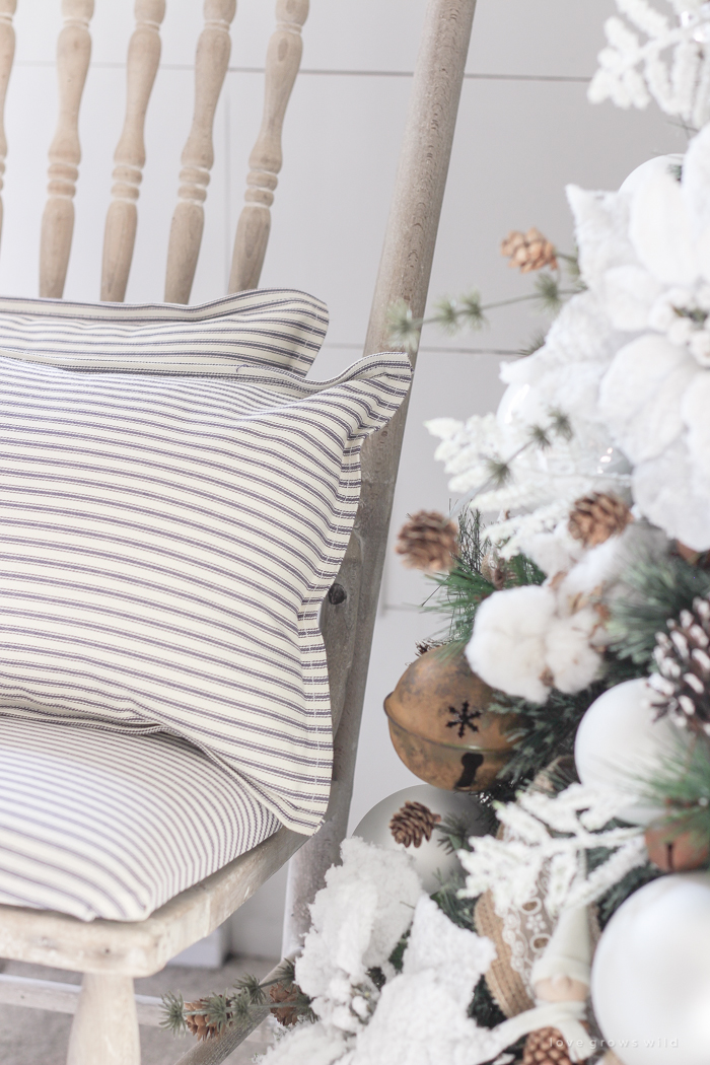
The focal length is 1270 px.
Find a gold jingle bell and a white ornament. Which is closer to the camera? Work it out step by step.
Gold jingle bell: pixel (448, 723), depth ≈ 81.5 cm
White ornament: pixel (625, 746), depth ≈ 67.3 cm
Depths: 67.3 < 81.5
Closer: white ornament
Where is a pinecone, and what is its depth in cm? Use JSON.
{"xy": [428, 542], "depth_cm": 72.7}
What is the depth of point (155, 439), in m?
0.900
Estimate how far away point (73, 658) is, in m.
0.869
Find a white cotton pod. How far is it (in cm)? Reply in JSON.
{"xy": [513, 640], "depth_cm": 73.8}
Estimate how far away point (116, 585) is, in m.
0.870
